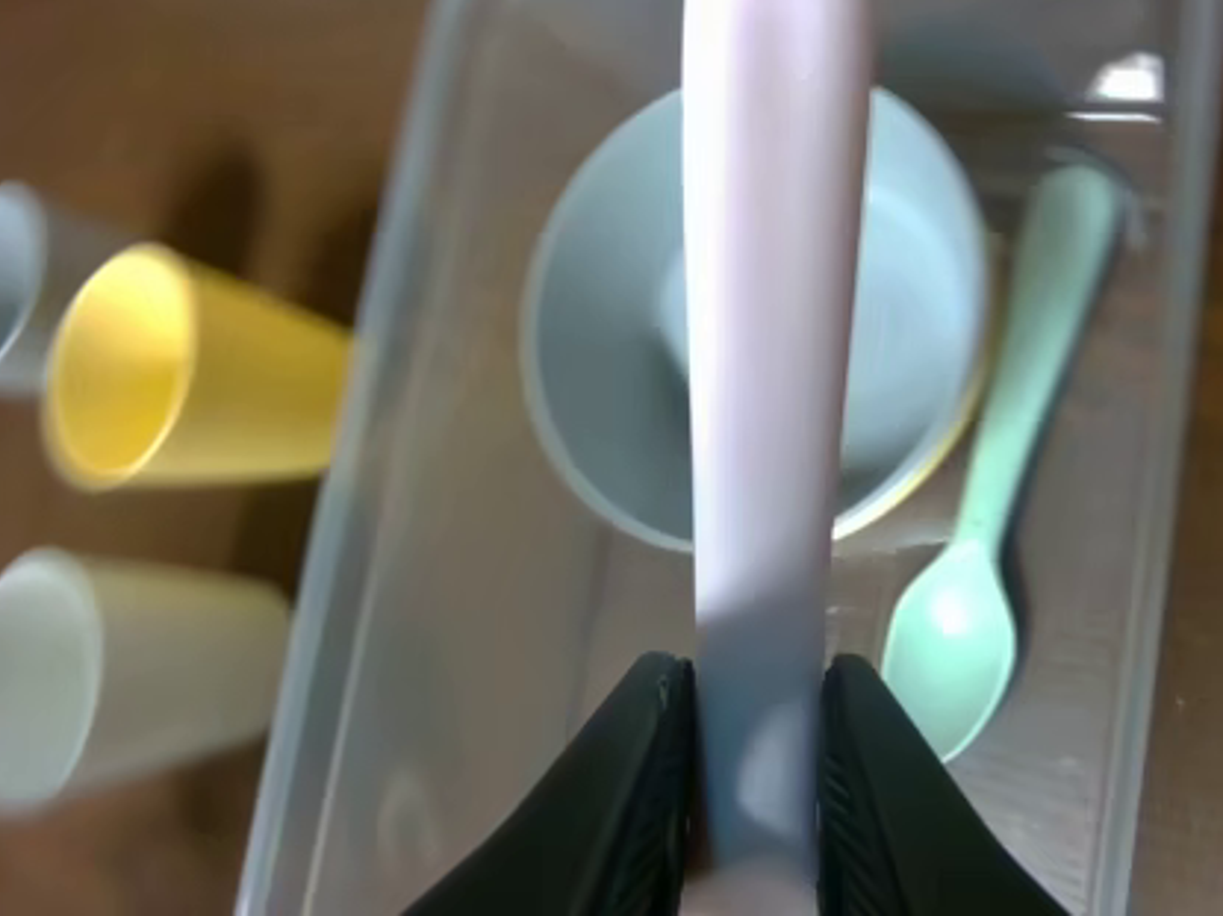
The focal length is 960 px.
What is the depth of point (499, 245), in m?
0.248
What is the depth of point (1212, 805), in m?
0.221
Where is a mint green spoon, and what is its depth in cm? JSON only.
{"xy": [947, 670], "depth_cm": 24.9}
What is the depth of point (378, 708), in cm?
23.0
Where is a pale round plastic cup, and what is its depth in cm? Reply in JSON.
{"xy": [122, 652], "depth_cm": 28.7}
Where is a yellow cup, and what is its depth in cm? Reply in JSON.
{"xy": [195, 369], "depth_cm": 28.5}
